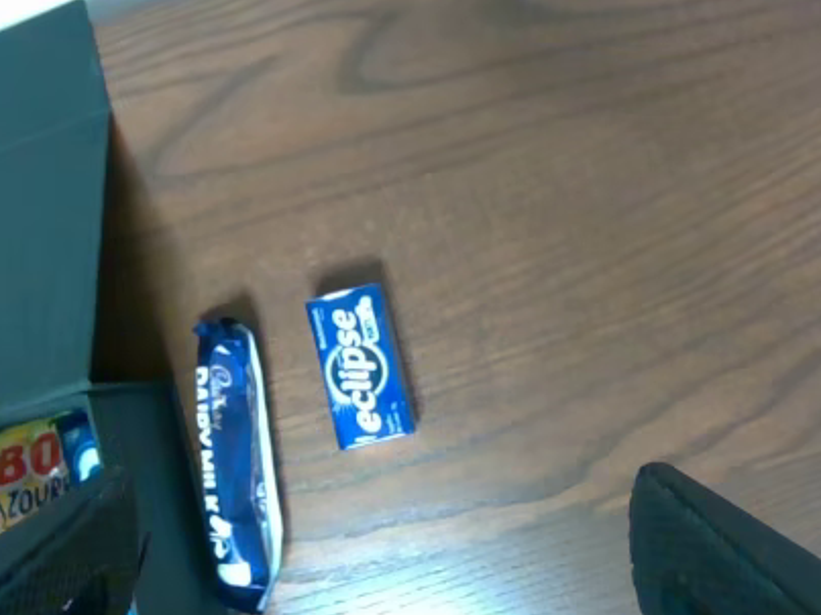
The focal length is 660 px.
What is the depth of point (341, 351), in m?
0.33
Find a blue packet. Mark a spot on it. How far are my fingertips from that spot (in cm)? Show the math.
Where the fingertips would meet: pixel (373, 518), depth ≈ 9.5 cm
Blue packet: pixel (239, 479), depth ≈ 33.3 cm
Ahead = object depth - fingertip depth = 33.3 - 9.5 = 23.8 cm
Right of the fingertips ≈ -6.8 cm
Down from the fingertips ≈ 6.8 cm
Distance = √(ahead² + right² + down²) = √(23.8² + (-6.8)² + 6.8²) = 25.7 cm
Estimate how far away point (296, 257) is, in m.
0.36
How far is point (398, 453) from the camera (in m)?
0.34
